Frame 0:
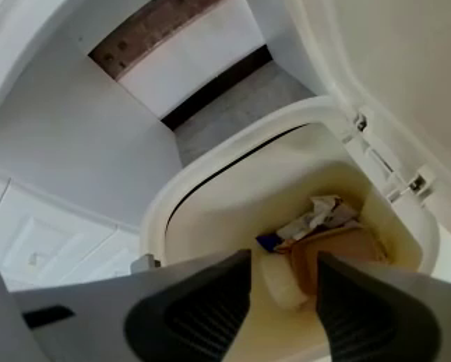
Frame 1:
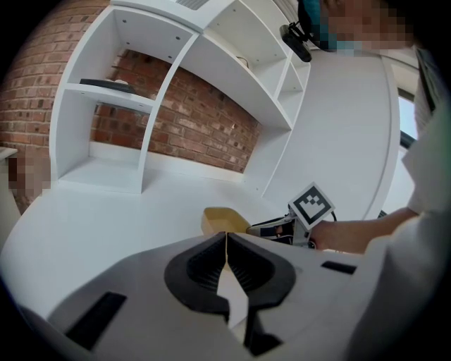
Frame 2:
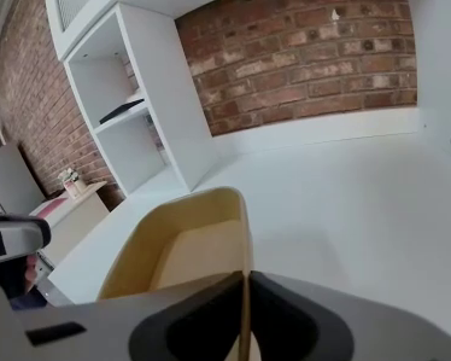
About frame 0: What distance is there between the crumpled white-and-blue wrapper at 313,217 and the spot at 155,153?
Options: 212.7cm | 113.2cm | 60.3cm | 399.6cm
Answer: 60.3cm
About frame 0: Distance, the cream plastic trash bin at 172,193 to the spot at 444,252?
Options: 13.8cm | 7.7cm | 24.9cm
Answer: 24.9cm
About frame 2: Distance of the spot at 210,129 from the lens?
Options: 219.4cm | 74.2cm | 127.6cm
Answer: 74.2cm
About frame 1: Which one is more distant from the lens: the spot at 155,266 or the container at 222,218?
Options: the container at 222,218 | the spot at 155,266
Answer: the container at 222,218
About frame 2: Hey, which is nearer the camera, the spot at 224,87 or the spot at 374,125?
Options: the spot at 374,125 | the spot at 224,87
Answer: the spot at 374,125
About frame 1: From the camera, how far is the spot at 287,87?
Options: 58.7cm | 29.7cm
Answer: 58.7cm
